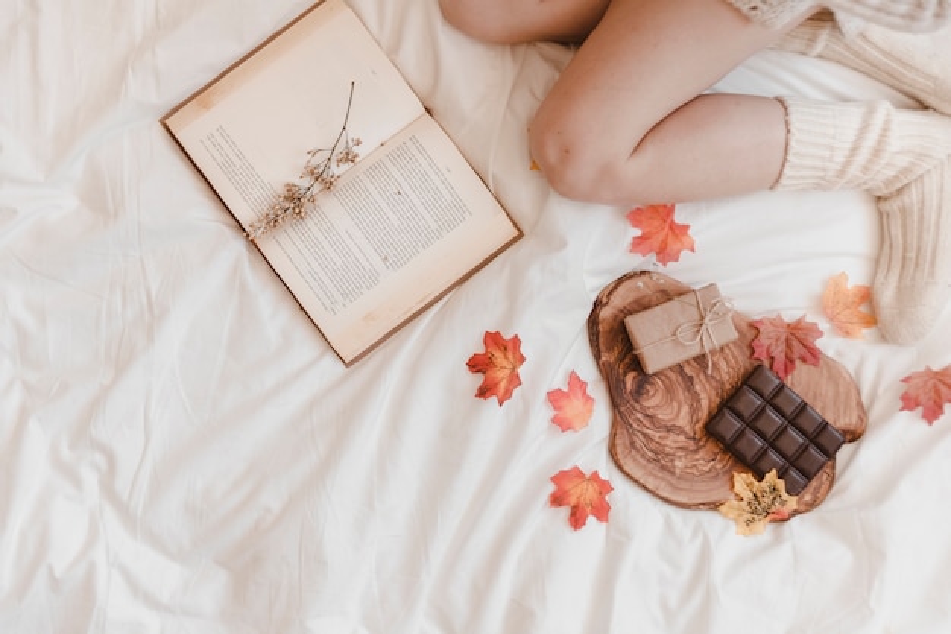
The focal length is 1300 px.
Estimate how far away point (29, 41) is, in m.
1.192
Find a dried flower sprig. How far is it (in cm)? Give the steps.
Location: (310, 181)
Edge pixels: (255, 239), (353, 82)
Size in pixels = √((353 − 255)² + (239 − 82)²) = 185 px
Physical size ≈ 17.1 cm
Distance = focal length × physical size ÷ size in pixels = 1300 × 17.1 ÷ 185 = 120.2 cm
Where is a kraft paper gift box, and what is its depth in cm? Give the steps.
Location: (681, 329)
Edge pixels: (634, 347), (731, 310)
Size in pixels = √((731 − 634)² + (347 − 310)²) = 104 px
Physical size ≈ 9.6 cm
Distance = focal length × physical size ÷ size in pixels = 1300 × 9.6 ÷ 104 = 120.0 cm
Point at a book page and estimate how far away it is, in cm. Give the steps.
Location: (389, 237)
Edge pixels: (301, 304), (474, 174)
Size in pixels = √((474 − 301)² + (304 − 174)²) = 216 px
Physical size ≈ 20.3 cm
Distance = focal length × physical size ÷ size in pixels = 1300 × 20.3 ÷ 216 = 122.2 cm
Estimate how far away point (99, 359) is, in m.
1.168
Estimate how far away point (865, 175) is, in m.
1.197
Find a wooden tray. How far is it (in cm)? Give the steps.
Location: (695, 399)
Edge pixels: (594, 356), (834, 462)
Size in pixels = √((834 − 594)² + (462 − 356)²) = 262 px
Physical size ≈ 24.5 cm
Distance = focal length × physical size ÷ size in pixels = 1300 × 24.5 ÷ 262 = 121.6 cm
